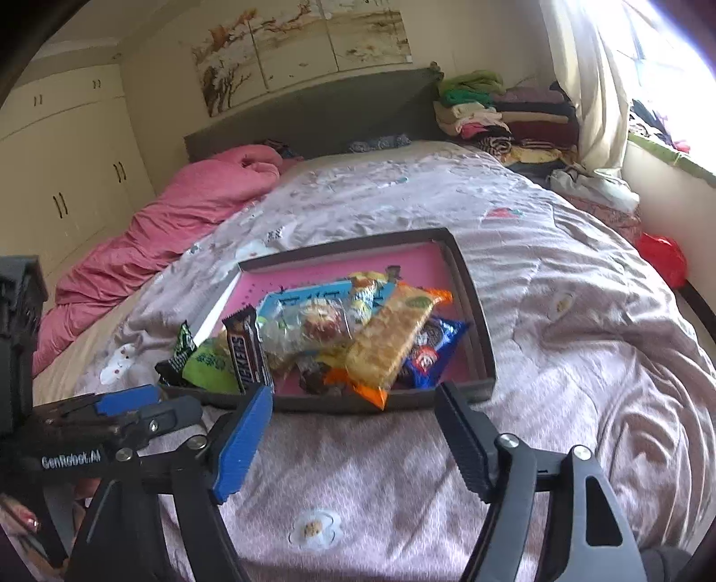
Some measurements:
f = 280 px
camera depth of the surface at (315, 395)	17.8 cm.
the surface at (386, 384) range from camera	15.5 cm.
point-to-point distance the orange cracker pack at pixel (389, 336)–the surface at (315, 395)	6.4 cm.
less depth (the surface at (504, 368) vs the surface at (502, 112))	The surface at (504, 368).
the orange cracker pack at pixel (389, 336) distance to camera	17.5 cm.
farthest of the surface at (308, 215) and the surface at (199, 155)	The surface at (199, 155).
the surface at (539, 194) camera distance	46.6 cm.
